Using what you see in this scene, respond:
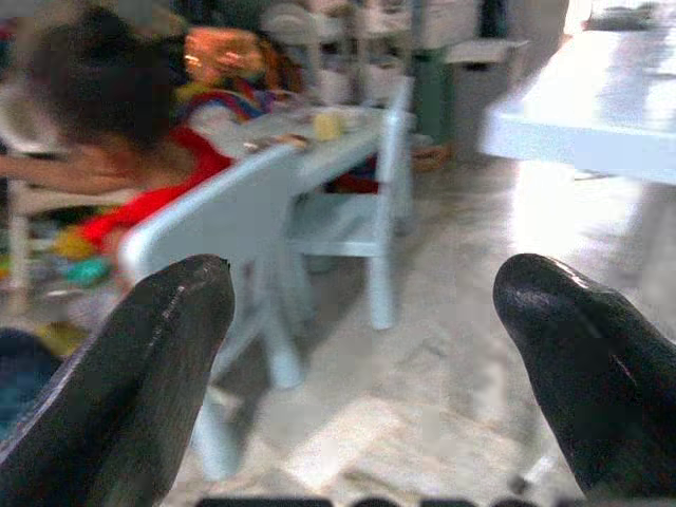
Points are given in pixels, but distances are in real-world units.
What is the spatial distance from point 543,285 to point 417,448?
934mm

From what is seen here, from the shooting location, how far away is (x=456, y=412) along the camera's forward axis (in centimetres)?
98.6

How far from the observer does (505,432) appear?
0.94m

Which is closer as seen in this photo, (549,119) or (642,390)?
(642,390)

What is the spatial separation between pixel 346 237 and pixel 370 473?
0.55 m

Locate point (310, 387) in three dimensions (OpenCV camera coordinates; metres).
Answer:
(-0.078, 0.334, 1.072)

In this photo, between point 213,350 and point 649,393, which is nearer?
point 649,393

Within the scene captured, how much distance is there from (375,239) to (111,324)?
103.8cm

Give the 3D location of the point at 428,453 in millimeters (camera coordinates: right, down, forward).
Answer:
(185, 425, 907)

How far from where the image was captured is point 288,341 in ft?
3.33

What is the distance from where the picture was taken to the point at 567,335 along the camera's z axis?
7.6 centimetres

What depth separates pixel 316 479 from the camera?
0.88 m

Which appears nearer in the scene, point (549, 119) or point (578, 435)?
point (578, 435)

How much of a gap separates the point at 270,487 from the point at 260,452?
0.276ft

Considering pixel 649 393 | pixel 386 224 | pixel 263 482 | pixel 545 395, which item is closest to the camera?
pixel 649 393

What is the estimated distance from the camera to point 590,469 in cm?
7.3

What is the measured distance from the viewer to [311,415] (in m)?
1.00

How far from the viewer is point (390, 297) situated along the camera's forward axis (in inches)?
46.16

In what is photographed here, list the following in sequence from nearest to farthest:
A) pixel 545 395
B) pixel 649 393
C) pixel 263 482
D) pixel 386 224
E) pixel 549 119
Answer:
pixel 649 393 < pixel 545 395 < pixel 549 119 < pixel 263 482 < pixel 386 224

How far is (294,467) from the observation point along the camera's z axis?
2.950ft

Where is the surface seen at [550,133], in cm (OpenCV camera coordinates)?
(18.9, -10.8, 38.6)

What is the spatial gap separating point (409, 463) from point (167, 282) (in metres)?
0.94
